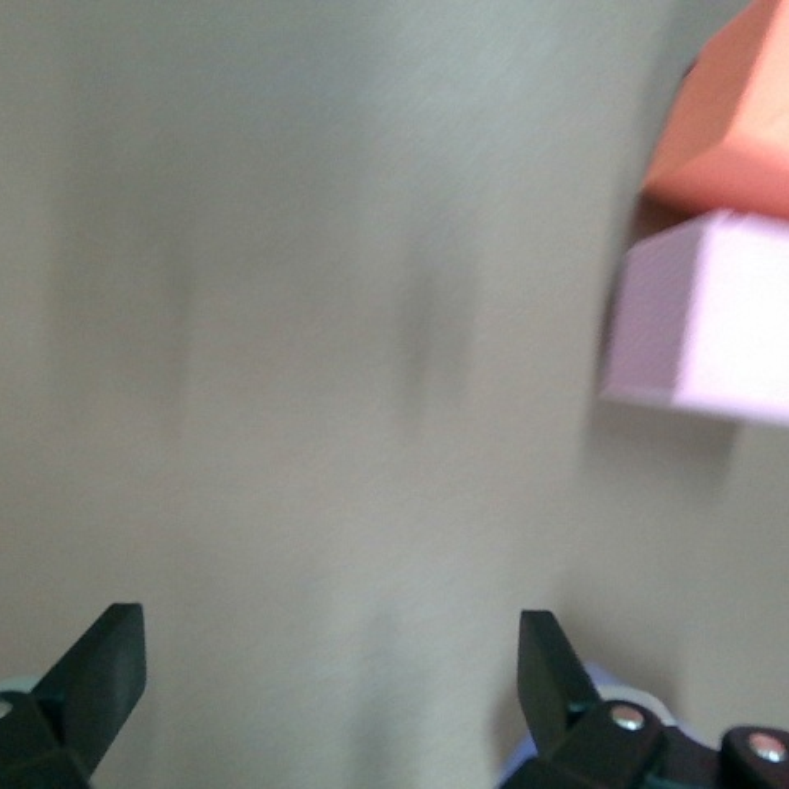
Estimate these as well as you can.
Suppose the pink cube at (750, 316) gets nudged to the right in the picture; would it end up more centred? No.
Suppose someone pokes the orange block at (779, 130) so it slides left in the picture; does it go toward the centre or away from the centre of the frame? Toward the centre.
